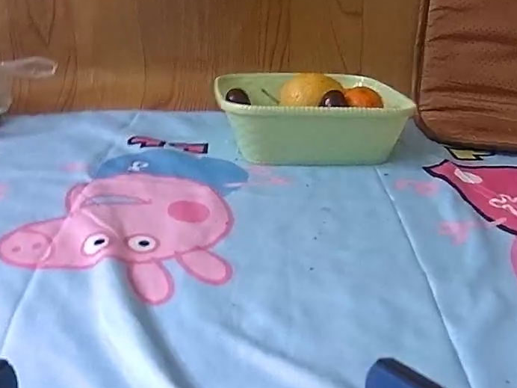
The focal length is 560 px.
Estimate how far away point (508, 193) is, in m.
0.417
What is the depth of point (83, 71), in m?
0.684
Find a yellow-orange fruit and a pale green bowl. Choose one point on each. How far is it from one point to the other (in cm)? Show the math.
Yellow-orange fruit: at (308, 89), depth ≈ 49.4 cm
Pale green bowl: at (315, 132), depth ≈ 45.1 cm
Difference in the image plane ≈ 4.9 cm
Depth difference = 49.4 - 45.1 = 4.3 cm
Total distance = √(difference in the image plane² + depth difference²) = √(4.9² + 4.3²) = 6.5 cm
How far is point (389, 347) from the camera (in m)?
0.268
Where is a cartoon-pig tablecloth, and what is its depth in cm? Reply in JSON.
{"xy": [297, 258], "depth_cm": 34.1}
